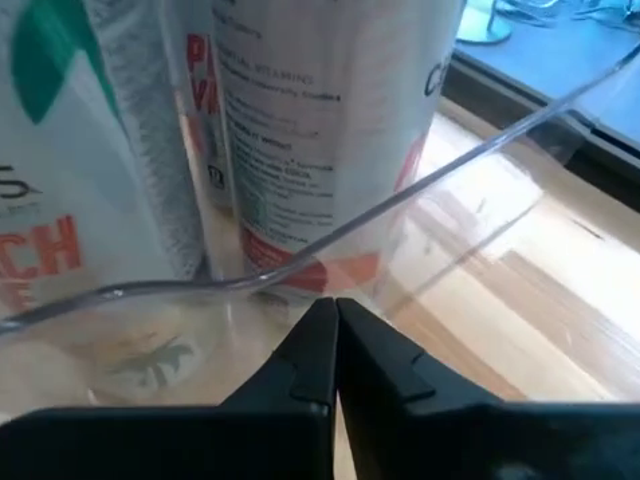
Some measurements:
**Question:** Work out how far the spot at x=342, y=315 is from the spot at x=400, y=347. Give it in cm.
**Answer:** 1.9 centimeters

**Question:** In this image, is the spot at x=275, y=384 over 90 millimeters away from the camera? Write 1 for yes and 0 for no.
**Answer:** 0

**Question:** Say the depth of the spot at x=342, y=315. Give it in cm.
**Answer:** 9.3 centimeters

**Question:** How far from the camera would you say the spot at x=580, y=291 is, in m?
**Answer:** 0.195 meters

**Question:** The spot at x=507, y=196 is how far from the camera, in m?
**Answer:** 0.231 meters

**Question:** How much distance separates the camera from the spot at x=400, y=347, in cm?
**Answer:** 7.6 centimeters

